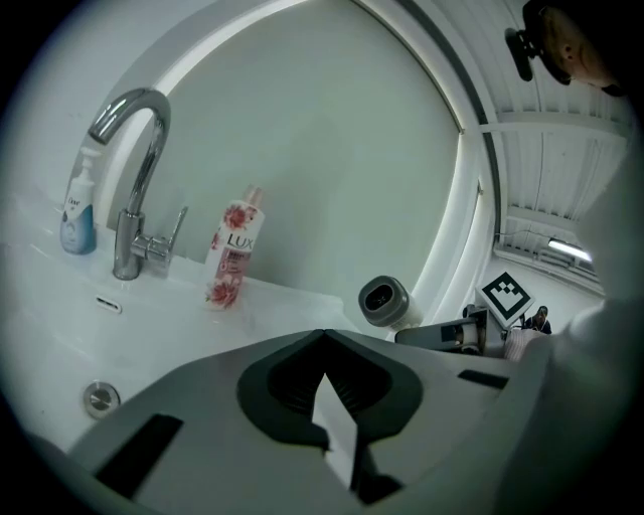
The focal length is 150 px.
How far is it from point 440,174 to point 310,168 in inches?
36.09

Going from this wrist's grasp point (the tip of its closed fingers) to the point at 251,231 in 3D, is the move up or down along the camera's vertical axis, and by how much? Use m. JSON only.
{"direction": "up", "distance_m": 0.094}

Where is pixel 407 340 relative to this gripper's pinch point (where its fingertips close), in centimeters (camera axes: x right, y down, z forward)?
(10.6, 5.6, 6.3)

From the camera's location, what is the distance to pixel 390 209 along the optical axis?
0.620 metres

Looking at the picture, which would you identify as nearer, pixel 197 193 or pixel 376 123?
pixel 197 193

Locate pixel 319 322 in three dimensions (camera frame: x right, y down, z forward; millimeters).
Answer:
(-6, 169, 382)

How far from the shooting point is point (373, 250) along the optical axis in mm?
631

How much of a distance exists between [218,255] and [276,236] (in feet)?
0.800

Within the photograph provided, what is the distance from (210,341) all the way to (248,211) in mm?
207

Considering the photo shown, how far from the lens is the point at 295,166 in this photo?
402mm

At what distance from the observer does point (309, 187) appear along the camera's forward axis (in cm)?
43.8

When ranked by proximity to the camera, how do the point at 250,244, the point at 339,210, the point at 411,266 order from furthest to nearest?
the point at 411,266 → the point at 339,210 → the point at 250,244

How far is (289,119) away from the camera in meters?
0.351

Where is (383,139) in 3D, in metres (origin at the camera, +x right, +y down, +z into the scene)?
(0.260, -0.499, 0.513)

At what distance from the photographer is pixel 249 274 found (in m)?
0.421

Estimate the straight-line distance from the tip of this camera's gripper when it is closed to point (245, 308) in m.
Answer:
0.237

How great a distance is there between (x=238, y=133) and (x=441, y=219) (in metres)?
1.194

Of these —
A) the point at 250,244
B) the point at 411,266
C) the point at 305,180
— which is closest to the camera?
the point at 250,244

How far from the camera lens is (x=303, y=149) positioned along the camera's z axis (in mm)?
397

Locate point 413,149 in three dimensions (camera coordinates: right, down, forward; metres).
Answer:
(0.463, -0.553, 0.603)

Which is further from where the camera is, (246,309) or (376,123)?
(376,123)

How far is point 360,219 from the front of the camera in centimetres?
55.6

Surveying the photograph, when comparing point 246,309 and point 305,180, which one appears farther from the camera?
point 305,180

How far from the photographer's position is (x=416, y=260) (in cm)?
82.1

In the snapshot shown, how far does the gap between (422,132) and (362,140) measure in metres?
0.504

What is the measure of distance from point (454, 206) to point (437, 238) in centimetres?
28.5

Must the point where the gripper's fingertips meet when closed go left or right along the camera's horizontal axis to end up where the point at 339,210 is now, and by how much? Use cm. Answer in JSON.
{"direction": "right", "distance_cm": 5.4}
